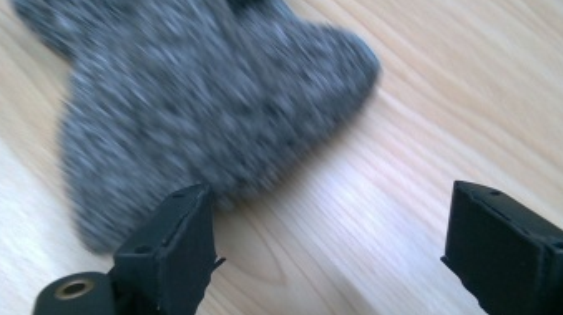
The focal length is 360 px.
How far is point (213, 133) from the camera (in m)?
0.114
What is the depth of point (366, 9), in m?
0.203
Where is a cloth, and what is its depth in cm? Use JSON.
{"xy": [198, 96], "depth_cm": 11.3}
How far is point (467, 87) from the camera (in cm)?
18.8
